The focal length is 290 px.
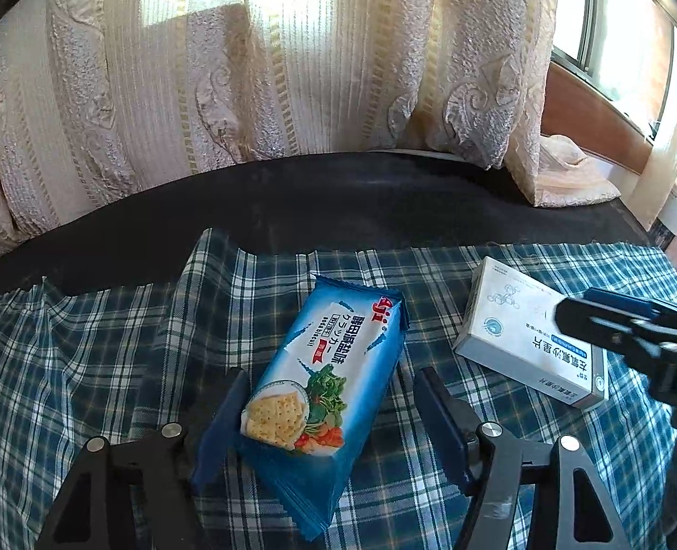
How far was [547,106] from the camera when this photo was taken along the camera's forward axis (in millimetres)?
248

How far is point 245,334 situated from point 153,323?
60 mm

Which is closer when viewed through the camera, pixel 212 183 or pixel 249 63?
pixel 249 63

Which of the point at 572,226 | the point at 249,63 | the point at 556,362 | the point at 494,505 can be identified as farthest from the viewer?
the point at 572,226

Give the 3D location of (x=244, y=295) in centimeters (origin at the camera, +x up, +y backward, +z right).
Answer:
(-1.1, -15.7, -5.3)

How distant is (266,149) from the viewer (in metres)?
0.24

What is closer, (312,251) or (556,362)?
(556,362)

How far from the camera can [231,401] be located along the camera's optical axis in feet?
0.29

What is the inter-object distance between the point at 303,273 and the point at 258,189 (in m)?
0.10

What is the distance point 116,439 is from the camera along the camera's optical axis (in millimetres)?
94

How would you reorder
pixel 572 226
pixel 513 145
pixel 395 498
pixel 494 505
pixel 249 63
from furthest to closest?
pixel 572 226 → pixel 513 145 → pixel 249 63 → pixel 395 498 → pixel 494 505

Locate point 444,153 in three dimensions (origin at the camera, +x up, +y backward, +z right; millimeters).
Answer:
(120, -254, 103)

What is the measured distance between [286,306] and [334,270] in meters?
0.04

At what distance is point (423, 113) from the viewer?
0.613 feet

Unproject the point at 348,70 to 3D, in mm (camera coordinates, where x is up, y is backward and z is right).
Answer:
(142, -163, 7)

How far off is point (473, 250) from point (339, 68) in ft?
0.53

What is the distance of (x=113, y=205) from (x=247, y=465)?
26.3 cm

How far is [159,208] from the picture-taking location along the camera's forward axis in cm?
21.0

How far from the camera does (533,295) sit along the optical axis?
0.14 metres

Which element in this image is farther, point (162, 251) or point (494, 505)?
point (162, 251)

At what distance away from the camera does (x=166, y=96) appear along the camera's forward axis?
0.571 feet

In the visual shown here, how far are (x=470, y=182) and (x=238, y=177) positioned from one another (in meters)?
0.22

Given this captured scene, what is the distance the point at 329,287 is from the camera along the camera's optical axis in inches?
5.41
